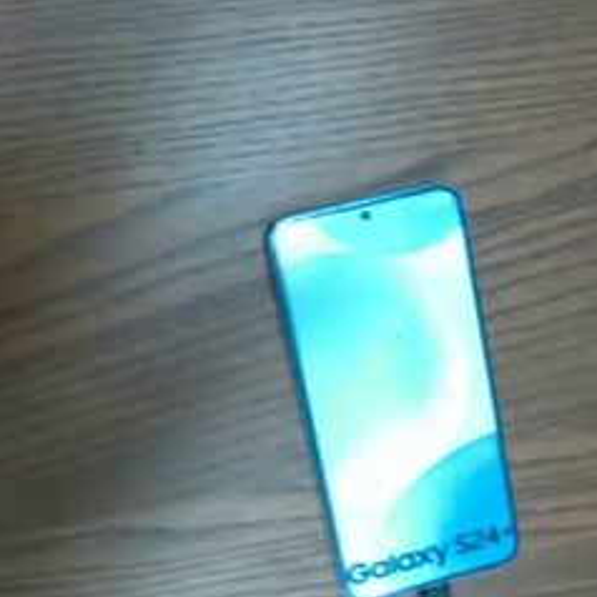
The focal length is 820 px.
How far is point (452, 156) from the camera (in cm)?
31.4
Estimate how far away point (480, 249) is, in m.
0.32
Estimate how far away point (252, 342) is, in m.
0.31
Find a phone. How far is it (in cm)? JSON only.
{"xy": [372, 274], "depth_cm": 30.7}
